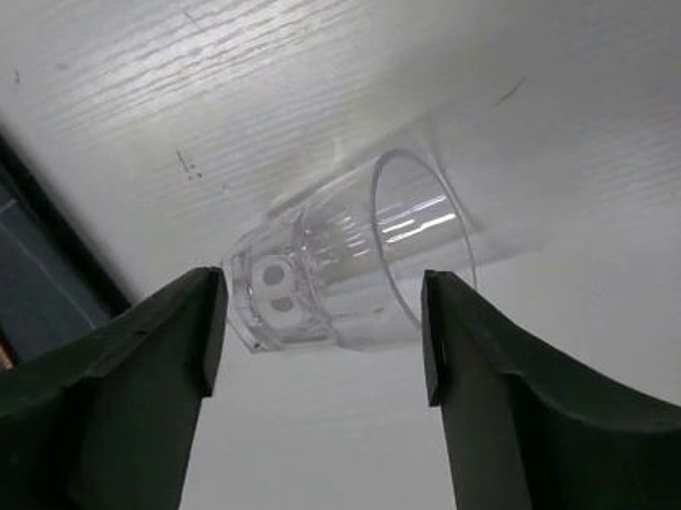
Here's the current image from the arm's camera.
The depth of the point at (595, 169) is 8.3 inches.
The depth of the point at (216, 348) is 6.3 inches.
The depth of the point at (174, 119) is 9.2 inches.
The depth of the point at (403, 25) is 7.8 inches.
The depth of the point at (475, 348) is 3.9 inches.
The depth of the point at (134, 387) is 3.9 inches.
